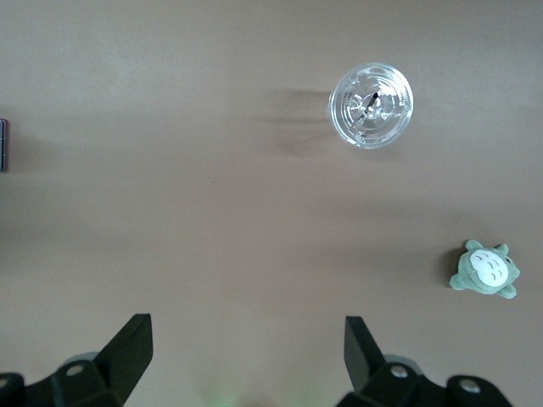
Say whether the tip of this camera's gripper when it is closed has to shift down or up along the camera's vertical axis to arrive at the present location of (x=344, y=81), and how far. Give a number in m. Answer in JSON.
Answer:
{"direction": "up", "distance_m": 0.204}

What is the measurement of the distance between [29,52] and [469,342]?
0.912 m

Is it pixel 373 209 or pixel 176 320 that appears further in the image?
pixel 176 320

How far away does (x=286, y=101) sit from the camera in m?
0.521

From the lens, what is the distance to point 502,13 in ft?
1.629

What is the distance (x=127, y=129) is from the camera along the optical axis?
1.725 feet

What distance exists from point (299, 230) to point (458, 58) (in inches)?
14.63

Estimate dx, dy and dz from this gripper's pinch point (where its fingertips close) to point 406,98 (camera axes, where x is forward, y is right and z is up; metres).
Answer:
(0.224, 0.169, 0.186)

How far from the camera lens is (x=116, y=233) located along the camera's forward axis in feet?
1.855

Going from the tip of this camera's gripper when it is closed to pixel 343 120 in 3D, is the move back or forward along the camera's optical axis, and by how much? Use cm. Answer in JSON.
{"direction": "forward", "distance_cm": 23.6}

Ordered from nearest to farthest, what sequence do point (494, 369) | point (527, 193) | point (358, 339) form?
point (358, 339) → point (527, 193) → point (494, 369)

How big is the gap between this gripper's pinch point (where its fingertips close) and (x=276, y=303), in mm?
454

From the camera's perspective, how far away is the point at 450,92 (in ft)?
1.712

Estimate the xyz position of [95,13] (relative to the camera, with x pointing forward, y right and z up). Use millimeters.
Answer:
(487, -267, 288)

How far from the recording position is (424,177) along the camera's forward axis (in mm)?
553

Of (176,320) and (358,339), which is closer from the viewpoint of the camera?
(358,339)

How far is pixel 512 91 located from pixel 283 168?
38.8 centimetres

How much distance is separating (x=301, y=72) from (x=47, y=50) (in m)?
0.392

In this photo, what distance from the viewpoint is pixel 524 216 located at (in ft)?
1.879

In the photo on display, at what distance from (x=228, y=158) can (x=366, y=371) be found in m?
0.458

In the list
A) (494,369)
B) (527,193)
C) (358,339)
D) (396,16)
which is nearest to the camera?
(358,339)

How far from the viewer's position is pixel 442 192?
55.9 cm

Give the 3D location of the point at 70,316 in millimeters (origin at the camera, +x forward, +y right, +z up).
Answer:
(601, -375, -207)

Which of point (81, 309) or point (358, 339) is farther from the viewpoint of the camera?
point (81, 309)

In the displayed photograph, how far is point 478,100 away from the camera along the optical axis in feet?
1.723

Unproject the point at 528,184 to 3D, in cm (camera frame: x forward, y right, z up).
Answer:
(55.9, 43.8, 3.5)

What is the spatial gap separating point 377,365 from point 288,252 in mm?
467
